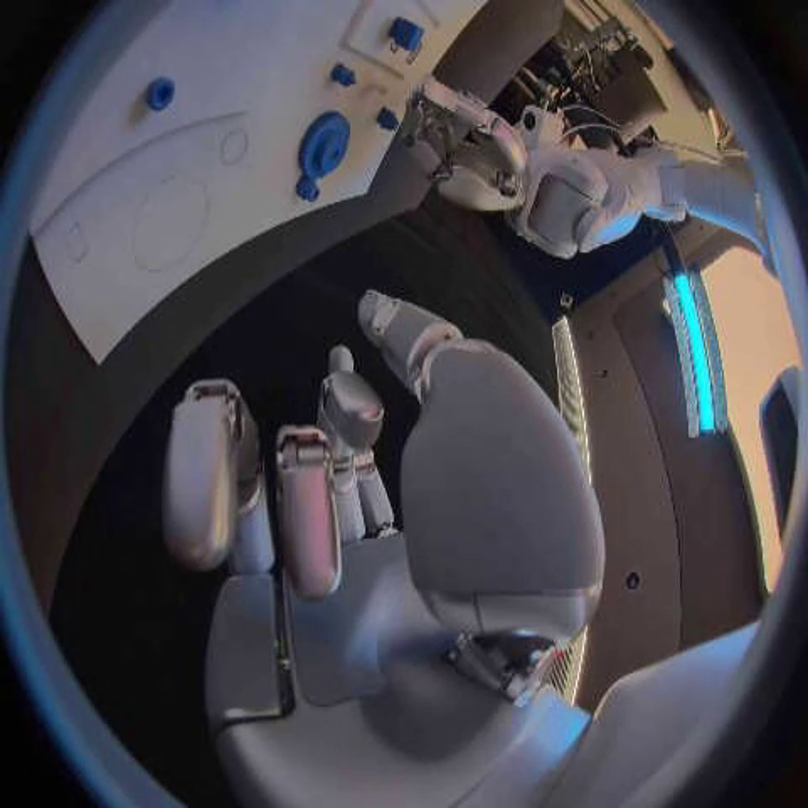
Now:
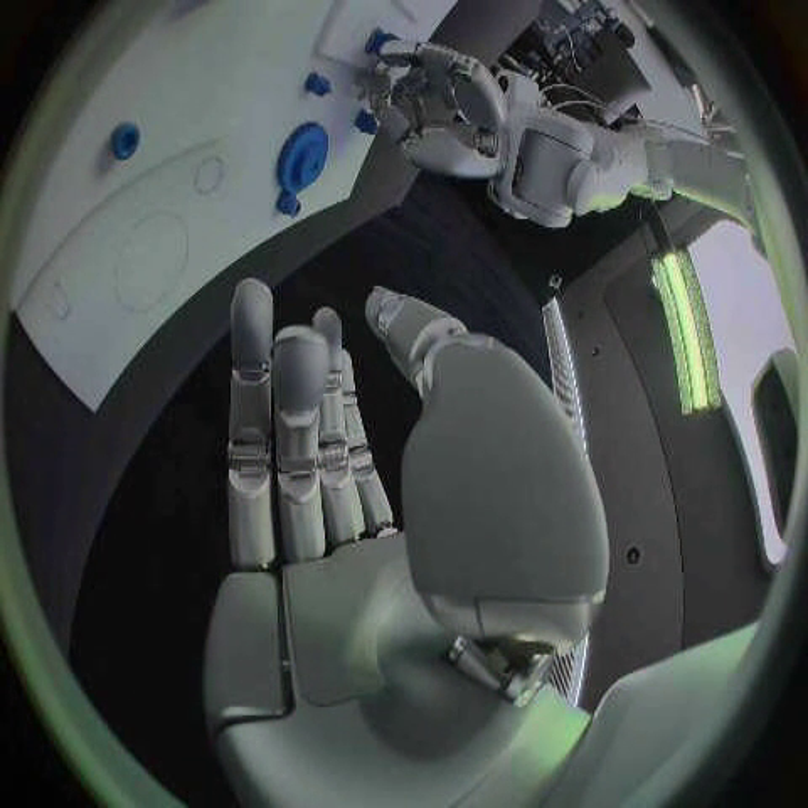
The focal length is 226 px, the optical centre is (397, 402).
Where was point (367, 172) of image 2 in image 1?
[386, 170]
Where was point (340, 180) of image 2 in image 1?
[359, 174]
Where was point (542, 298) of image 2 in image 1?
[553, 317]
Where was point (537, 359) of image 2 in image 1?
[545, 376]
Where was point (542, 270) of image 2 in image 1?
[554, 289]
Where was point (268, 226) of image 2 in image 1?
[286, 208]
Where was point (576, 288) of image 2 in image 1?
[587, 308]
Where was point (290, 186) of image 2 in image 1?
[310, 171]
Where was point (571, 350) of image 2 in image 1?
[579, 370]
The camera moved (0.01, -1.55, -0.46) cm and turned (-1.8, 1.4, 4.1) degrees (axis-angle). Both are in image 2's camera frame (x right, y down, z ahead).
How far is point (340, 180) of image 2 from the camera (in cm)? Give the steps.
In image 1: (359, 174)
Lens distortion: too large to triangulate
Depth by eye ≈ 25.5 cm
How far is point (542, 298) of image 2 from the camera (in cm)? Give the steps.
In image 1: (553, 317)
Lens distortion: too large to triangulate
Depth by eye ≈ 184.7 cm
